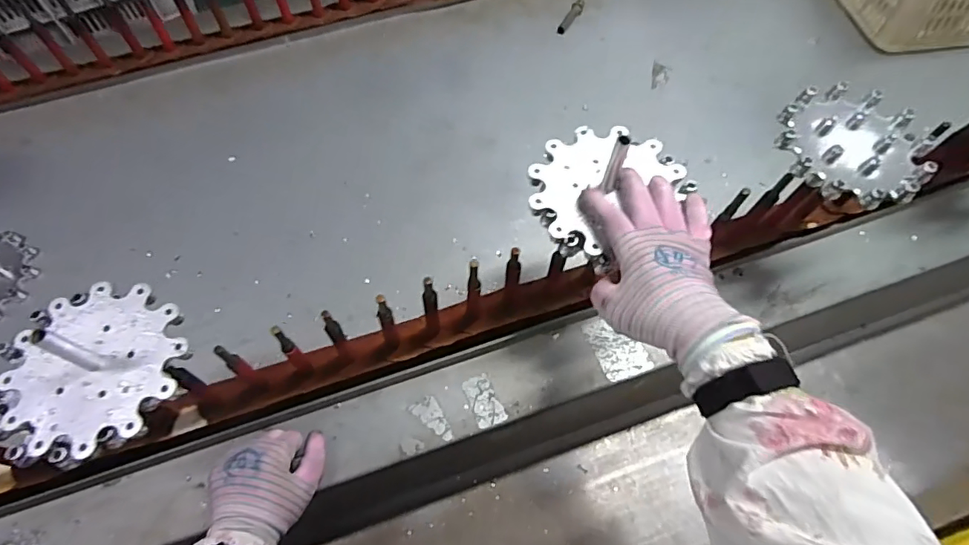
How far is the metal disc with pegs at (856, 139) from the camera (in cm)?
54.9
